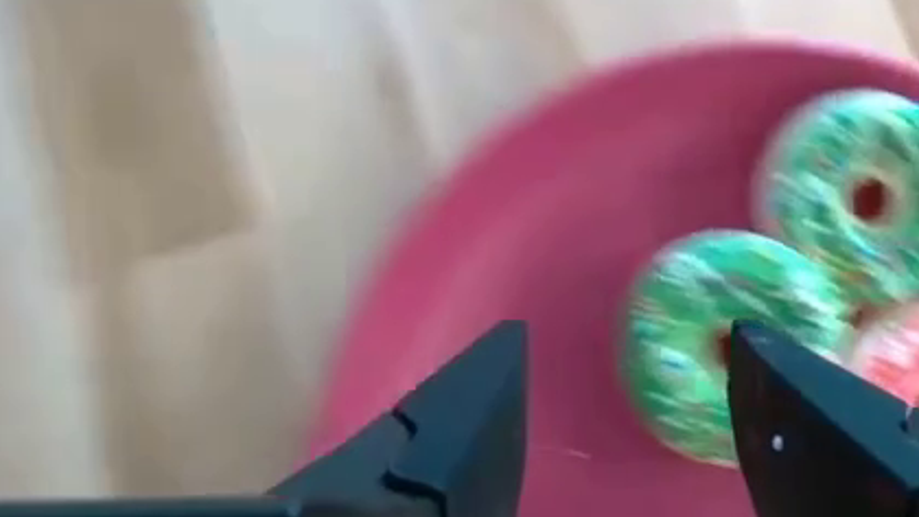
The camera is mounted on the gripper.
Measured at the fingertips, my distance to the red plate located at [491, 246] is 0.06 metres.
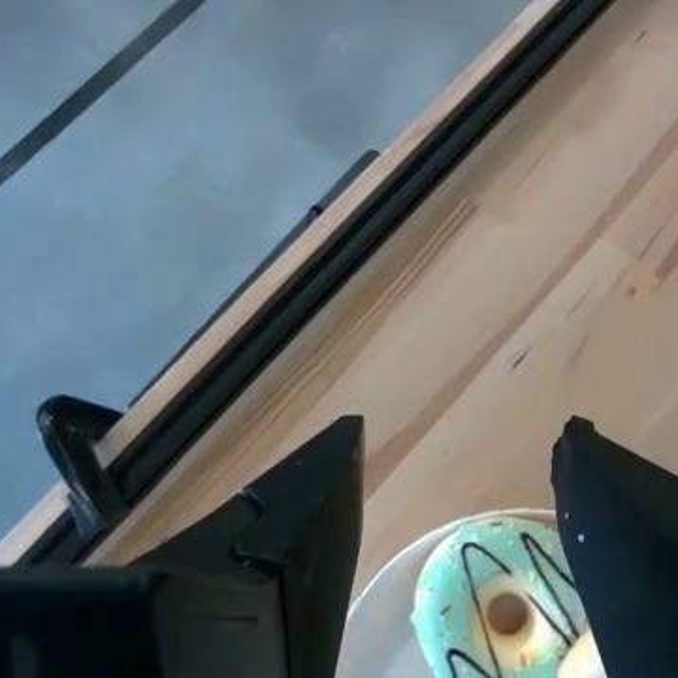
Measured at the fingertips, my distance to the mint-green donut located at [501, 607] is 0.19 metres.
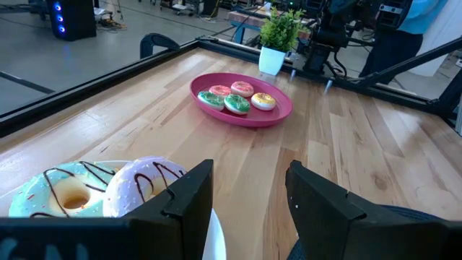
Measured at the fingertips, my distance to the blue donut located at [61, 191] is 0.14 metres.
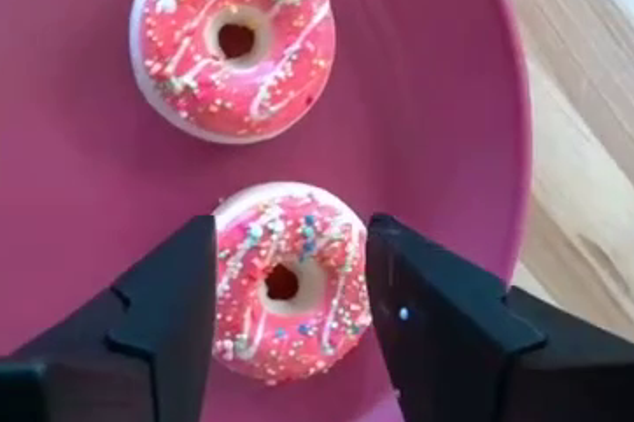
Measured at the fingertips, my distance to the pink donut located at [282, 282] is 0.04 metres.
